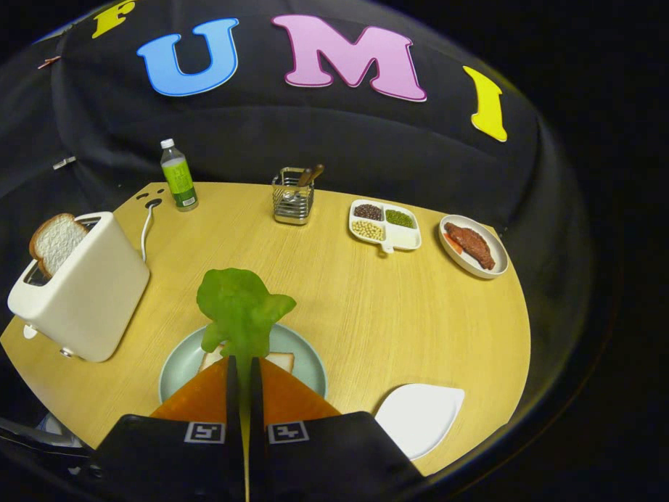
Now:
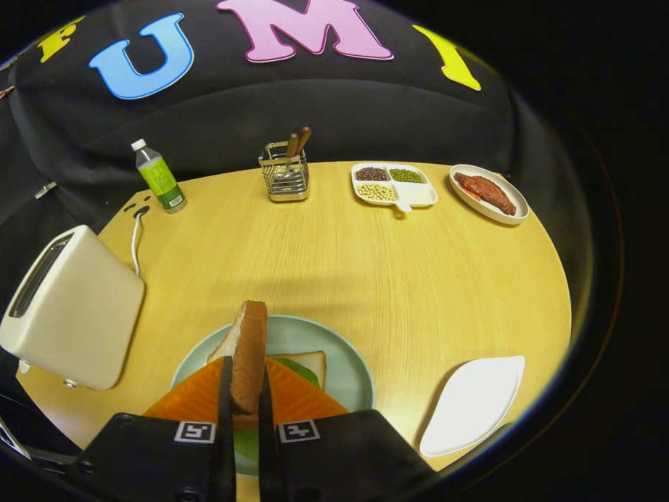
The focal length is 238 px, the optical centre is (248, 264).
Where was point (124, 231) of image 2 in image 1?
[135, 218]
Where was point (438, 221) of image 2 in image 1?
[415, 265]
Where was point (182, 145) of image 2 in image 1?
[204, 149]
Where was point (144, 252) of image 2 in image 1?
[151, 242]
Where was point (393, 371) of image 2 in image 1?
[345, 378]
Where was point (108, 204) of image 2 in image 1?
[120, 187]
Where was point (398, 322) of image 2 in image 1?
[357, 341]
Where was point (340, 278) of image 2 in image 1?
[318, 297]
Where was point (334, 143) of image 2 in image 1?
[342, 175]
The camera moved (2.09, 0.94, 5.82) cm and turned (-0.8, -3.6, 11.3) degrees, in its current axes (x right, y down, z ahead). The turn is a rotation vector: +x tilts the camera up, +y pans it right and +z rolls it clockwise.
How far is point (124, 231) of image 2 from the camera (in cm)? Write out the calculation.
Match in image 1: (135, 218)
Lens distortion: too large to triangulate
Estimated depth ≈ 57.4 cm
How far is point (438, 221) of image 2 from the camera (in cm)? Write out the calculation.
Match in image 1: (415, 265)
Lens distortion: too large to triangulate
Estimated depth ≈ 29.0 cm
